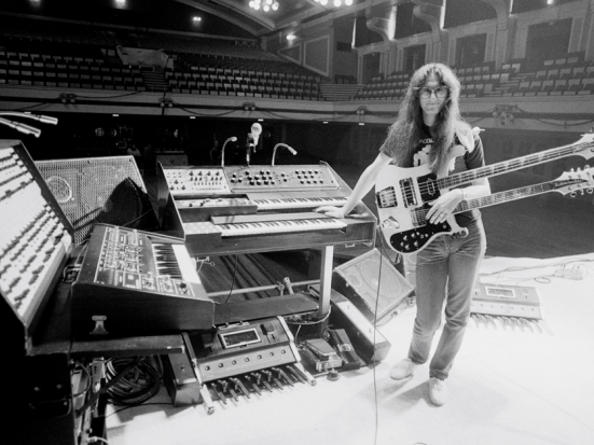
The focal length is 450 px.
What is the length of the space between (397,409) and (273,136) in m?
12.1

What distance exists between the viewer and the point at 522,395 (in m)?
2.40

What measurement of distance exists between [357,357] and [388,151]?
1191 mm

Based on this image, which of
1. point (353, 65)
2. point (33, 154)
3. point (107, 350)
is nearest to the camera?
point (107, 350)

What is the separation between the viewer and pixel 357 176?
10553 millimetres

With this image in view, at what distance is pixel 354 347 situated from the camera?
2.75 meters

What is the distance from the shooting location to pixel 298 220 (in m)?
2.74

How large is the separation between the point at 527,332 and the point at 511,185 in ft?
21.1

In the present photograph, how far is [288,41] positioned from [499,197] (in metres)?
16.9

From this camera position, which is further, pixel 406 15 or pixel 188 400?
pixel 406 15

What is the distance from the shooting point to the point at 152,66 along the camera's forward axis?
12.7 meters

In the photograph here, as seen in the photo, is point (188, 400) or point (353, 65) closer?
point (188, 400)

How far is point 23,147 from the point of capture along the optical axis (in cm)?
173

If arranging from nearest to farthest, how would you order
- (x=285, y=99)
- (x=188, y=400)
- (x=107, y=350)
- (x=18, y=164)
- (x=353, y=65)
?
1. (x=107, y=350)
2. (x=18, y=164)
3. (x=188, y=400)
4. (x=285, y=99)
5. (x=353, y=65)

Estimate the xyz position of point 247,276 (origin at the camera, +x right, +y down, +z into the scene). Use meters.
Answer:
(-0.46, 0.50, 4.15)

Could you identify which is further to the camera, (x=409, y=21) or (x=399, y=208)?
(x=409, y=21)

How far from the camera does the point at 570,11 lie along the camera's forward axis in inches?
398

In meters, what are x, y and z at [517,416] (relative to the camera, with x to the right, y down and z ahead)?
(1.10, 0.96, 2.22)

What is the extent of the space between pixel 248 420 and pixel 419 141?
156 centimetres

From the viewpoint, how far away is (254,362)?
2.42 metres

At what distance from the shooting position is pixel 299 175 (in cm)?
313

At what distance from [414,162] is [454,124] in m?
0.27

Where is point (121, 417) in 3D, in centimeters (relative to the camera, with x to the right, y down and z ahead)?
(-82, 91, 210)
